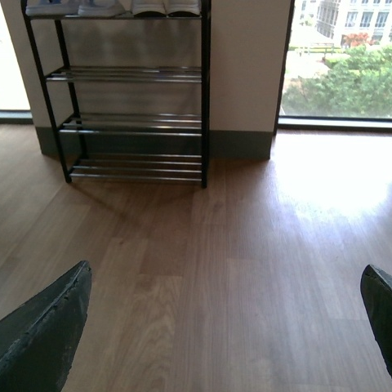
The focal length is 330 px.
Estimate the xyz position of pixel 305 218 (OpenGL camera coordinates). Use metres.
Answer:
(0.319, -0.065, -0.939)

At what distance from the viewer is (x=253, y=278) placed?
2.464ft

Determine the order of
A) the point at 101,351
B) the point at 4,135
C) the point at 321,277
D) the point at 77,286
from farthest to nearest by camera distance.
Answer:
1. the point at 4,135
2. the point at 321,277
3. the point at 101,351
4. the point at 77,286

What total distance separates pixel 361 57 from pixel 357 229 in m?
0.848

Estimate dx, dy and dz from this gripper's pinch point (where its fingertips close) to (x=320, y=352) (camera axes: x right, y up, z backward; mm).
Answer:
(224, -269, -499)

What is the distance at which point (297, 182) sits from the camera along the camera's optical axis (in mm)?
1102

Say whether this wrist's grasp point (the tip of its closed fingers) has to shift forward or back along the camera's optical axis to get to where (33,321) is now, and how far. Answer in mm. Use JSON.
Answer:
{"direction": "back", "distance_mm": 29}

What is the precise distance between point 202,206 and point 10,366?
936 mm

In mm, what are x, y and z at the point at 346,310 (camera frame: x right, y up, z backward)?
(317, -240, -674)

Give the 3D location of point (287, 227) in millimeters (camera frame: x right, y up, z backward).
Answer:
(257, -88, -905)

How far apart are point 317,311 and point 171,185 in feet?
2.003

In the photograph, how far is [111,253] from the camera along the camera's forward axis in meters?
0.827

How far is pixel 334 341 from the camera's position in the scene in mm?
616

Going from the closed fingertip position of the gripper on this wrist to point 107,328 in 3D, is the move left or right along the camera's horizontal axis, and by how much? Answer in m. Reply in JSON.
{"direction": "left", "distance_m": 0.186}

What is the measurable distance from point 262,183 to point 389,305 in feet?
3.389

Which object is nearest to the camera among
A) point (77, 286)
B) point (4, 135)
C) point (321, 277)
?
point (77, 286)

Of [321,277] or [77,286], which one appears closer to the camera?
[77,286]

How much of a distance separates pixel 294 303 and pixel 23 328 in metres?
0.698

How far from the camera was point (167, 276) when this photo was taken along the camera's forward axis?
2.493 feet

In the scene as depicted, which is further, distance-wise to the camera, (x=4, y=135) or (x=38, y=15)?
(x=4, y=135)

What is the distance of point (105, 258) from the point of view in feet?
2.658

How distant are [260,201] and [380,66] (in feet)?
2.884

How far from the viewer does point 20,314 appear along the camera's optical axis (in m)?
0.072

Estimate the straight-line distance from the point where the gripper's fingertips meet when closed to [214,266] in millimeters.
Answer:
702

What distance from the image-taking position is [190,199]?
1031 millimetres

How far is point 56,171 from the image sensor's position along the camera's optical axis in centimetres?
117.4

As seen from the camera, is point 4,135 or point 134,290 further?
point 4,135
